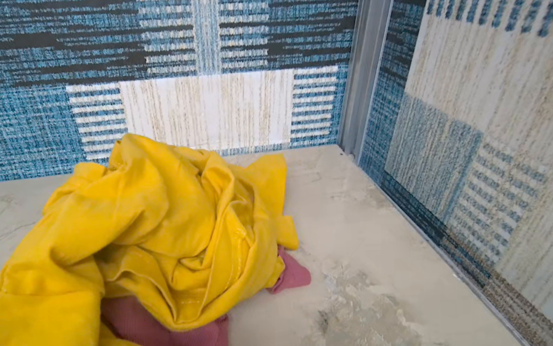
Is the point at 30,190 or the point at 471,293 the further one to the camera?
the point at 30,190

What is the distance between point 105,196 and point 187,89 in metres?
0.324

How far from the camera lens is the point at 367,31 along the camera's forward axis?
1.584 ft

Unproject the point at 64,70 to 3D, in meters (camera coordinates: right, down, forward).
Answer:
(-0.283, -0.127, 0.405)

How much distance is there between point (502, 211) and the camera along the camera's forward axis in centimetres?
33.2

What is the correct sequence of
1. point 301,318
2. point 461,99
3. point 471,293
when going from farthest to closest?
point 461,99 > point 471,293 > point 301,318

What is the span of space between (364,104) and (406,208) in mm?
164

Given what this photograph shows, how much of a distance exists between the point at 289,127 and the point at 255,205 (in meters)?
0.289

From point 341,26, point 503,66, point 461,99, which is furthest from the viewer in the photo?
point 341,26

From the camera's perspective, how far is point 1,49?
1.226 ft

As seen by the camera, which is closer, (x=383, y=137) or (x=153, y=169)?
(x=153, y=169)

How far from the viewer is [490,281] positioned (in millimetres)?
349

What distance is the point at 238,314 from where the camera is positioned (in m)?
0.258

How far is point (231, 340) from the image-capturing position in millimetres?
238

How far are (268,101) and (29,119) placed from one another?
1.129 ft

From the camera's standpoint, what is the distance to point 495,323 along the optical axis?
0.275 metres

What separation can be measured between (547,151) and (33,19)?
1.791ft

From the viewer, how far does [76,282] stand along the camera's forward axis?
142mm

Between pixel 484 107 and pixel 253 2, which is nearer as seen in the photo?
pixel 484 107

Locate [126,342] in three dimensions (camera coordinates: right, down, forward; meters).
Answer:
(-0.078, 0.081, 0.150)

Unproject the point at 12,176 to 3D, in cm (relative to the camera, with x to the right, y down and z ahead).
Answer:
(-39.6, 0.4, 43.5)

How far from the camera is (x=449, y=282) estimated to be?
30.8cm

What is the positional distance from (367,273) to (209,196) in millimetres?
168
